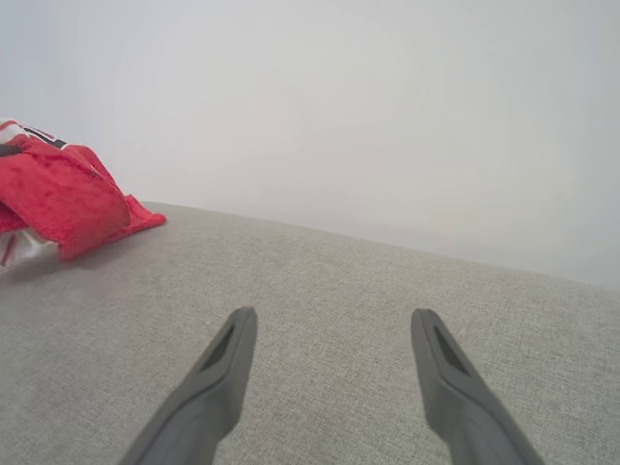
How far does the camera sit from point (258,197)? About 0.672 m.
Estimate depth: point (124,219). About 0.425 m.
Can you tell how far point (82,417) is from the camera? About 0.230 m.
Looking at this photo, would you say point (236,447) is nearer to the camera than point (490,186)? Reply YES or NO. YES.
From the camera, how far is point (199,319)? About 0.295 m.
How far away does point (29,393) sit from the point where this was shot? About 0.253 m.
